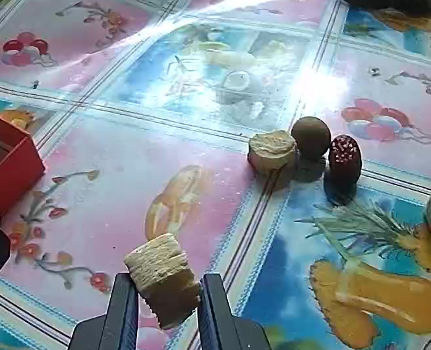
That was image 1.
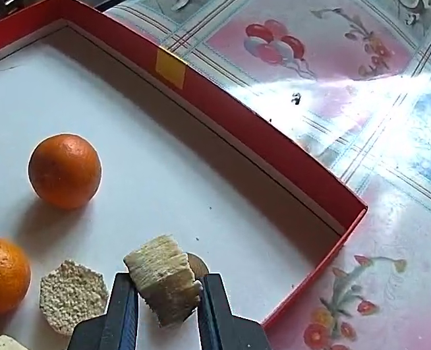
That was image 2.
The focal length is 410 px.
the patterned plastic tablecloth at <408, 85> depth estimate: 0.288 meters
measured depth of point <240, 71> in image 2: 0.279 meters
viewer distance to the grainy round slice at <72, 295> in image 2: 0.147 meters
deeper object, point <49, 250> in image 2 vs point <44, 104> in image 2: Point <44, 104> in image 2
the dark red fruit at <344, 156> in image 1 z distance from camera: 0.208 meters
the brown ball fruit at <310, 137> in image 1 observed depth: 0.218 meters
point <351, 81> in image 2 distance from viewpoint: 0.285 meters
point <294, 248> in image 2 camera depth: 0.190 meters
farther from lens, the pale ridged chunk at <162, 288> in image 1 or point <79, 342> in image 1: The pale ridged chunk at <162, 288> in image 1
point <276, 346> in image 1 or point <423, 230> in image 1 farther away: Point <423, 230> in image 1
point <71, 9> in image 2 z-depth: 0.274 meters
